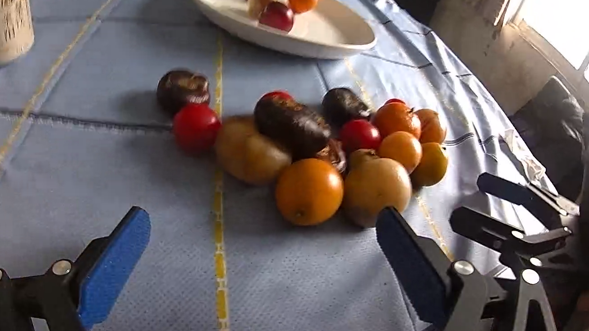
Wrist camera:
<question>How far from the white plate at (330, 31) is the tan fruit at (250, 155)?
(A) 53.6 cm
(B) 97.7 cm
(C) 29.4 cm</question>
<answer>C</answer>
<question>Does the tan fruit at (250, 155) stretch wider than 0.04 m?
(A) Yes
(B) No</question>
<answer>B</answer>
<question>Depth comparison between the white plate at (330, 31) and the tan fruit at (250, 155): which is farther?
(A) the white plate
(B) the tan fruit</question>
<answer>A</answer>
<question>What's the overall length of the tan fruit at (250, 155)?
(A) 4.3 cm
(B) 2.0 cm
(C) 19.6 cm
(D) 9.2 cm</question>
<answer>A</answer>
